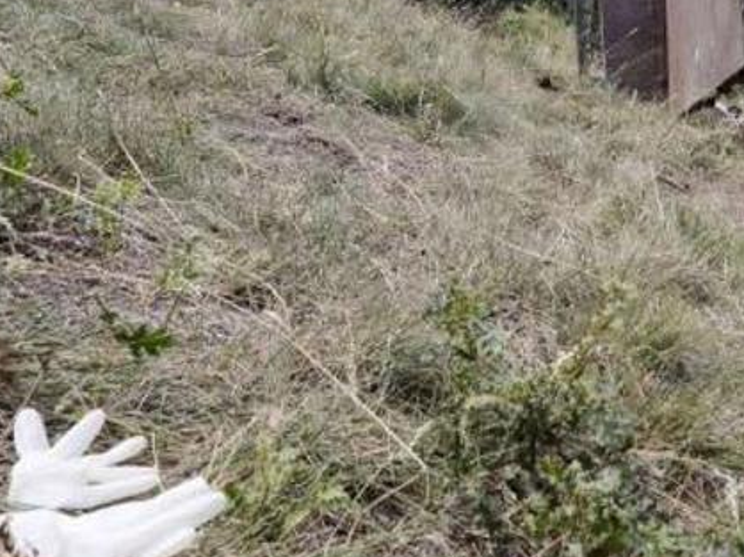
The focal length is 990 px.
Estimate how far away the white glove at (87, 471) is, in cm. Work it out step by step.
Edge pixels: (9, 473), (161, 478)
True size ~ 18.5 cm
Size in the image = sqrt((161 - 9)**2 + (478 - 473)**2) = 152 px
Depth = focal length * true size / size in the image = 990 * 18.5 / 152 = 120.5 cm
